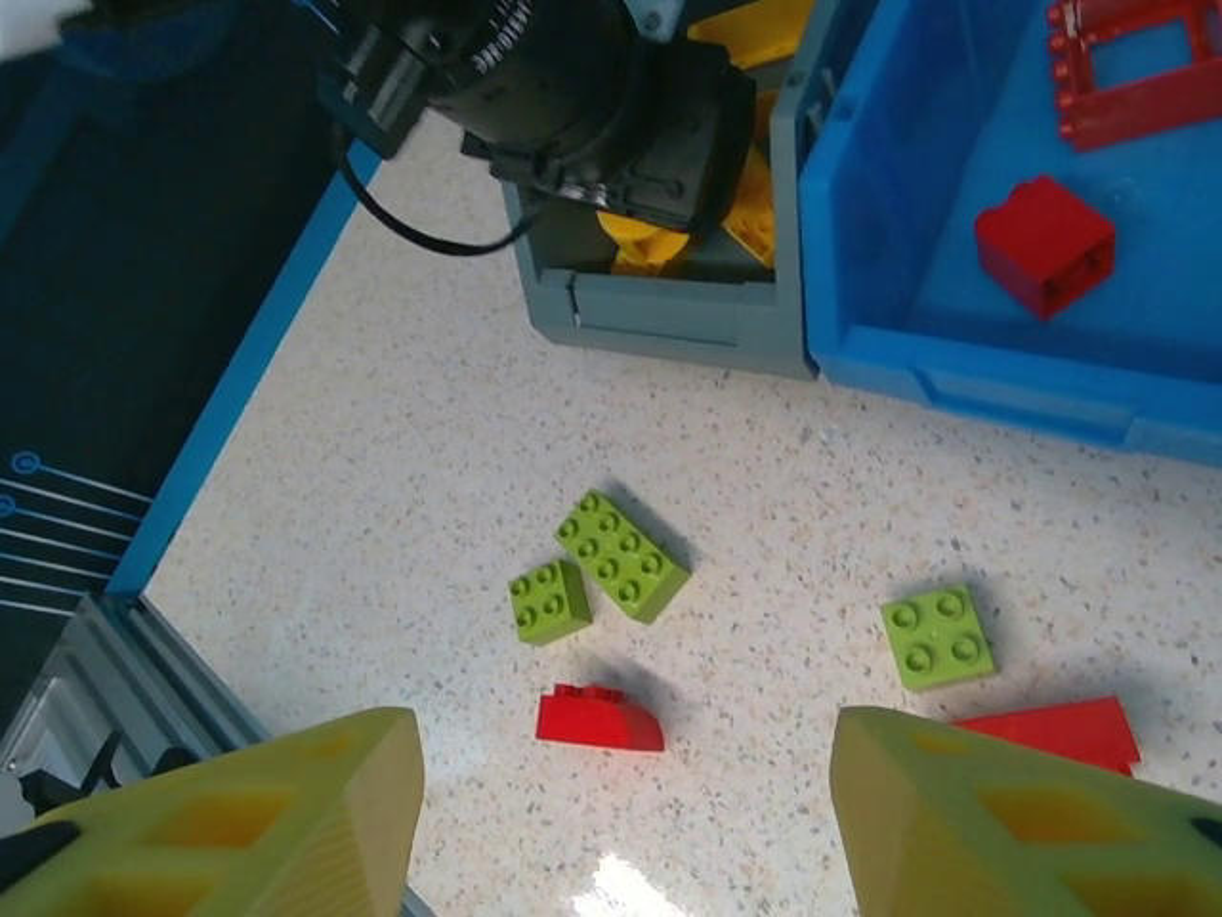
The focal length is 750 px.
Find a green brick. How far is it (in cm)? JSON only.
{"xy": [631, 568], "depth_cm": 34.2}
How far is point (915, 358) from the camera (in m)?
0.268
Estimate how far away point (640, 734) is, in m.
0.313
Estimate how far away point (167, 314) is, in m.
0.600
